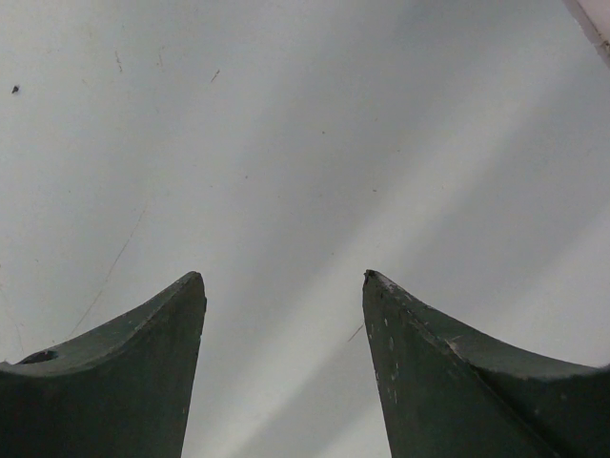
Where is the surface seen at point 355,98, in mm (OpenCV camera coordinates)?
(39, -101, 322)

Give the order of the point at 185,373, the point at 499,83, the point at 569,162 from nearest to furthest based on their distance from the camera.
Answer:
the point at 185,373
the point at 499,83
the point at 569,162

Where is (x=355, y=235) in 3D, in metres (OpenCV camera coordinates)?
(0.042, 0.005, 0.346)

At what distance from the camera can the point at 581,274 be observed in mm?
406

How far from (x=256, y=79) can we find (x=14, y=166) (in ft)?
0.603

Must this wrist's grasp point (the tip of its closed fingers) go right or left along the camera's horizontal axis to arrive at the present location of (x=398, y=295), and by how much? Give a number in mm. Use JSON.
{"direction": "right", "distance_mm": 34}

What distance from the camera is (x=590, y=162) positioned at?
382 mm

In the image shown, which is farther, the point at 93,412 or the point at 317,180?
the point at 317,180

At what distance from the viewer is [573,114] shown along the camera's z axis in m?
0.368

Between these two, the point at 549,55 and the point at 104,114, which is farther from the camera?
the point at 549,55

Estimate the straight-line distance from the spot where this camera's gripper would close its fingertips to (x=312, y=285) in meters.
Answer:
0.201

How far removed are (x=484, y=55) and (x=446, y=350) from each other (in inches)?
12.94

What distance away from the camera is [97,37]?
27.3 cm

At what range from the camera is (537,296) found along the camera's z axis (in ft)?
1.311

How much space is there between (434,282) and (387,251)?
0.056m

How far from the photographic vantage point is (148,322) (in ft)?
0.304

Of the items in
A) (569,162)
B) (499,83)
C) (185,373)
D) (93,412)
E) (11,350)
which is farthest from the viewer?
(569,162)

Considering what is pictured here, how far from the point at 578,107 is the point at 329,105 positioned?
225mm

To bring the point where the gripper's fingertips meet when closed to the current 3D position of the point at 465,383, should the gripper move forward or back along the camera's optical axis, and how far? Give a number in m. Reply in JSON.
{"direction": "back", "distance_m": 0.083}

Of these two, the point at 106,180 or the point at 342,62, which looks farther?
the point at 342,62

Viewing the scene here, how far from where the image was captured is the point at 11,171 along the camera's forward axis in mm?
278

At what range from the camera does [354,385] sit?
1.238 ft

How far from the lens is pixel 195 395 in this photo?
1.134 feet

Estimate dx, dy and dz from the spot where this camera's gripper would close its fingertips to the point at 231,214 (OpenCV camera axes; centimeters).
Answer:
(-5.0, -2.9, 17.0)

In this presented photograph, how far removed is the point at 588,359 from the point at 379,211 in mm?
285

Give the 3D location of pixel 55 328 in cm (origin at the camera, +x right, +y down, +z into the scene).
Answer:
(-19.5, 7.8, 30.8)

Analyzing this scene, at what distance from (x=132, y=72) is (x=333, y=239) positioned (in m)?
0.197
